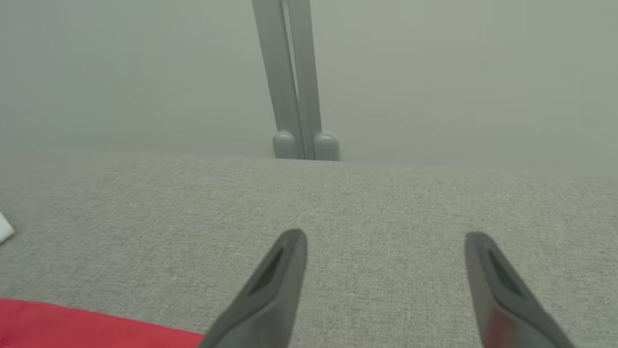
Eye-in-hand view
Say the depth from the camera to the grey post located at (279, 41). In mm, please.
590
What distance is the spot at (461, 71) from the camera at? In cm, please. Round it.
54
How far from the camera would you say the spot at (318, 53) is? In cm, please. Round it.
58
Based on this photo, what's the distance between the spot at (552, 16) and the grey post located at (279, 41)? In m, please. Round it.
0.36
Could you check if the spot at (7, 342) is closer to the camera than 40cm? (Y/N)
Y
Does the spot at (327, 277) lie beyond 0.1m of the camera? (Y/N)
Y
